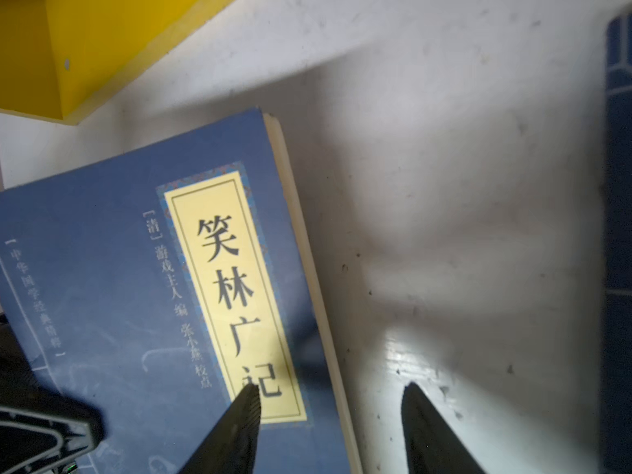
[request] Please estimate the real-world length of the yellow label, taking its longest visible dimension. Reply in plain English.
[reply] 9.0 cm, roughly.
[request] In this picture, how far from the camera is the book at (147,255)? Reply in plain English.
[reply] Looks like 10.5 cm.
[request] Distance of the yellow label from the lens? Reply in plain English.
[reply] Depth: 9.7 cm.
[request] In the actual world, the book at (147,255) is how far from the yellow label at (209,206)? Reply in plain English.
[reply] Approximately 3.3 cm.
